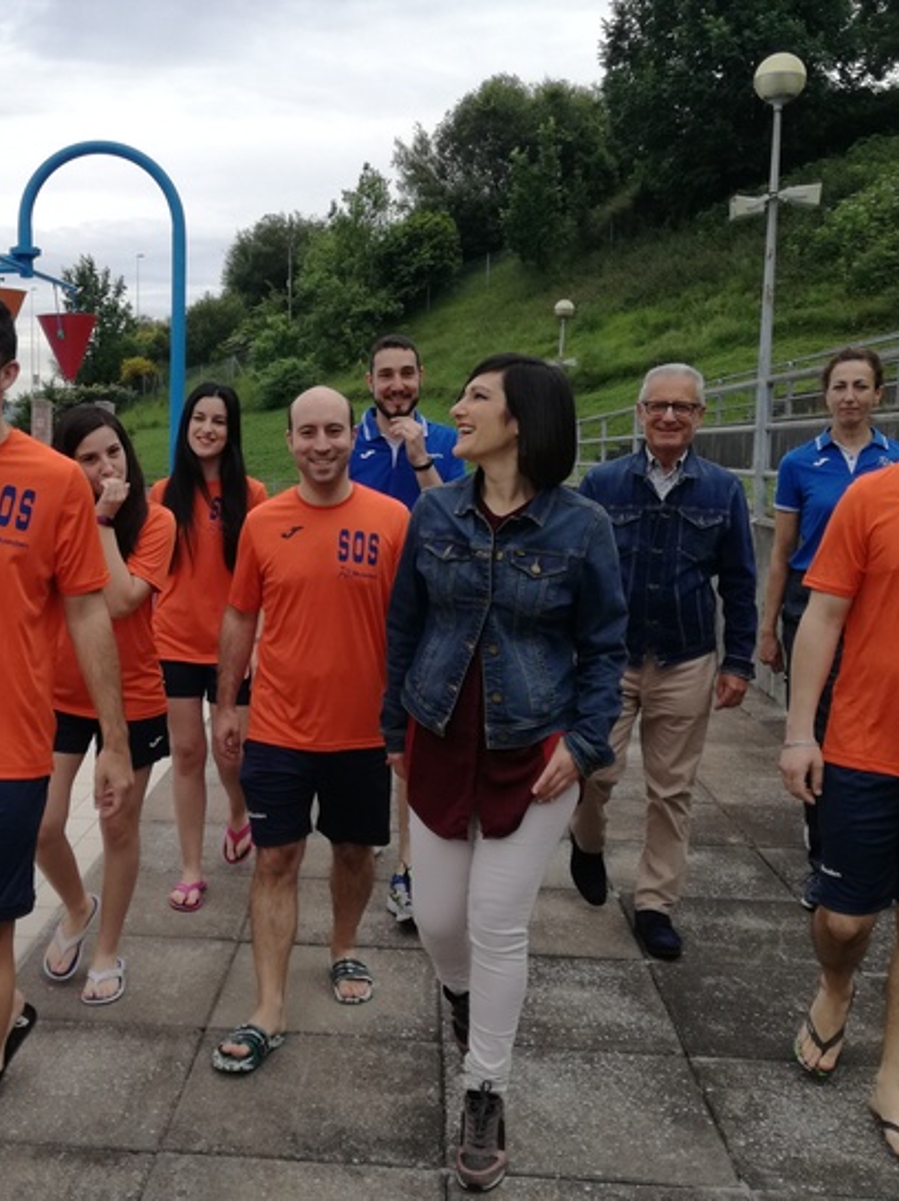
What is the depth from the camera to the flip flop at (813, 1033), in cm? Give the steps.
Opposite edges: (852, 985), (821, 1082)
Real size parallel to the image plane ≈ 25.0 cm
Apparent size = √((852 − 821)² + (1082 − 985)²) = 102 px
Focal length ≈ 1250 px
Depth = focal length × real size / apparent size = 1250 × 25.0 / 102 = 306.4 cm
